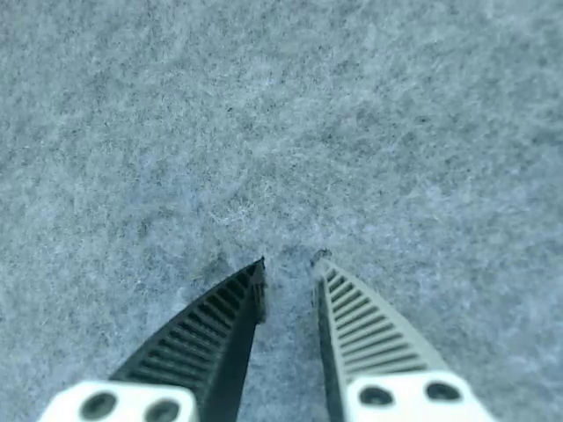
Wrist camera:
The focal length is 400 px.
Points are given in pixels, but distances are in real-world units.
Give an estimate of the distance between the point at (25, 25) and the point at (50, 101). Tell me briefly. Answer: About 42 millimeters.
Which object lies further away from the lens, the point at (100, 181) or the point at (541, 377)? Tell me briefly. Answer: It's the point at (100, 181).
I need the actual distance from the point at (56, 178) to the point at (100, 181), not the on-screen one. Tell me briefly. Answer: roughly 26 millimeters
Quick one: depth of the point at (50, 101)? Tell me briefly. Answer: 177 millimeters, roughly.
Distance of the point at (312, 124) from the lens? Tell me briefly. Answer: I'd say 128 millimeters.
